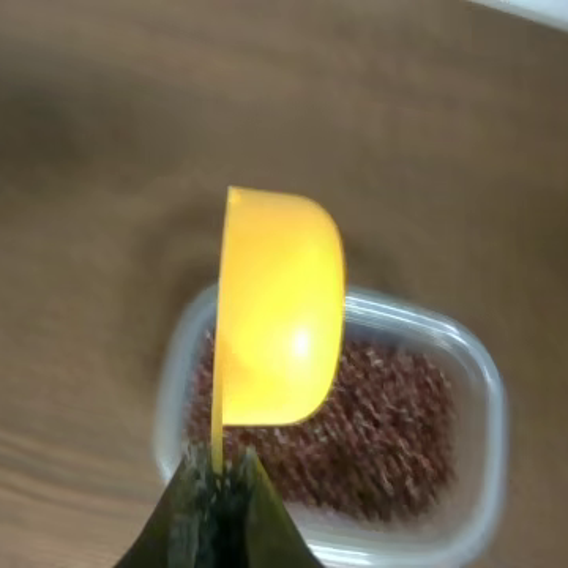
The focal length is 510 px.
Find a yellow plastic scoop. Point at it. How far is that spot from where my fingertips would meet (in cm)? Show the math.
Where the fingertips would meet: at (226, 471), depth ≈ 9.5 cm
Yellow plastic scoop: at (280, 332), depth ≈ 10.4 cm
Ahead = object depth - fingertip depth = 10.4 - 9.5 = 0.9 cm
Right of the fingertips ≈ 1.1 cm
Down from the fingertips ≈ -2.5 cm
Total distance = √(ahead² + right² + down²) = √(0.9² + 1.1² + (-2.5)²) = 2.9 cm
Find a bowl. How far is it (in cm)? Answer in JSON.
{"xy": [437, 541], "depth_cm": 23.1}
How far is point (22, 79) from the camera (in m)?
0.331
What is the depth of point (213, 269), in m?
0.318
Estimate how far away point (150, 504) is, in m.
0.280
